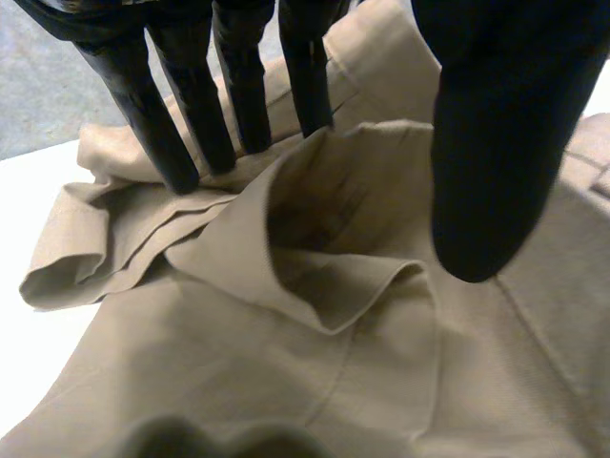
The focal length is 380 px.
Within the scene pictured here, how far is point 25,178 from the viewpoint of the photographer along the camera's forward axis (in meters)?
0.51

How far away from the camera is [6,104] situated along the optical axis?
1.954 feet

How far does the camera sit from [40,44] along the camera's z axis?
1.939 ft

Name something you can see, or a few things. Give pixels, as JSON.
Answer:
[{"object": "shorts", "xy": [287, 373]}]
